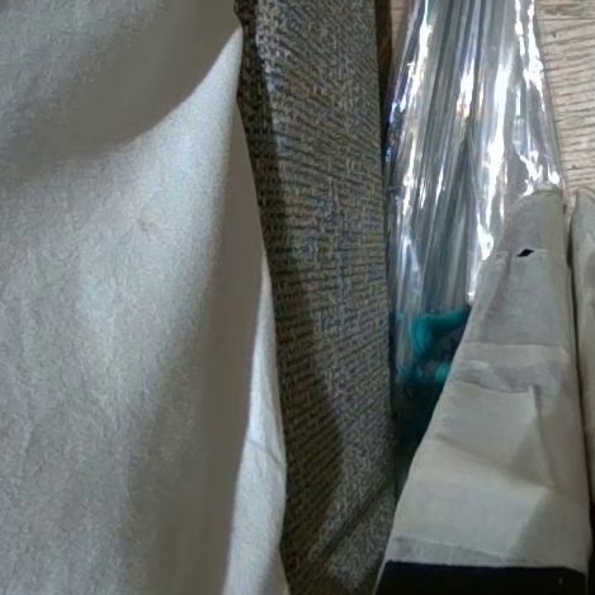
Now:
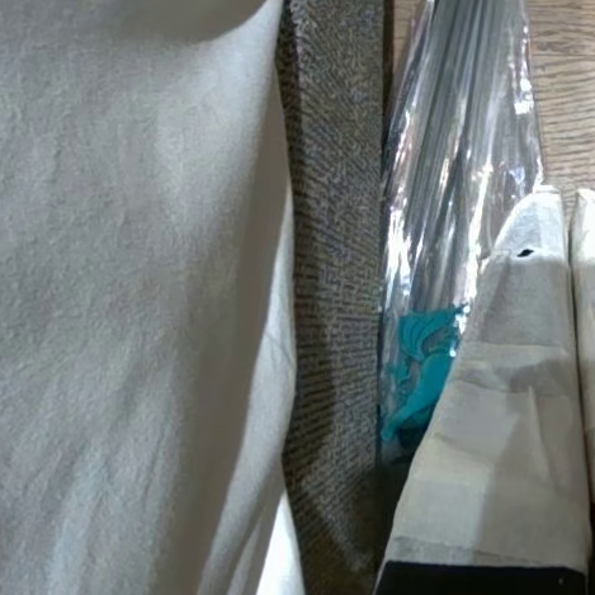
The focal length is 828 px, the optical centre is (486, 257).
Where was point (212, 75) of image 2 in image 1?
[152, 177]
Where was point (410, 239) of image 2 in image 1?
[419, 234]
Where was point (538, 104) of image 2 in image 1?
[549, 75]
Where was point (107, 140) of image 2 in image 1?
[5, 330]
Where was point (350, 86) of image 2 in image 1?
[337, 101]
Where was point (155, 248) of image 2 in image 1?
[83, 440]
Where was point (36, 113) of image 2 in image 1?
out of view
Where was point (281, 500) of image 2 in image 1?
out of view
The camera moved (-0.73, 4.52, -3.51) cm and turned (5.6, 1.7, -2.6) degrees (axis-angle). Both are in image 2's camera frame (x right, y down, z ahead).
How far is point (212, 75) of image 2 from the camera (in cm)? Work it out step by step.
Same point in image 1: (152, 177)
Lens distortion: small
With the camera's turn undone = (152, 177) rotated by (-5.6, -1.7, 2.6) degrees = (127, 242)
Disparity in y = 242 - 75 = 167 px
Pixels from centre = 242 - 257 = -15 px
Depth = (focal length * move down - pixels from centre * move ahead) / disparity = (828 * 4.52 - (-15) * (-3.51)) / 167 = (3742.56 - 52.65) / 167 = 3689.91 / 167 = 22.1 cm
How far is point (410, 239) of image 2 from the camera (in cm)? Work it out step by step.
Same point in image 1: (419, 234)
Lens distortion: small
With the camera's turn undone = (419, 234) rotated by (-5.6, -1.7, 2.6) degrees = (393, 311)
Disparity in y = 311 - 239 = 72 px
Pixels from centre = 311 - 257 = 54 px
Depth = (focal length * move down - pixels from centre * move ahead) / disparity = (828 * 4.52 - 54 * (-3.51)) / 72 = (3742.56 - (-189.54)) / 72 = 3932.1 / 72 = 54.6 cm
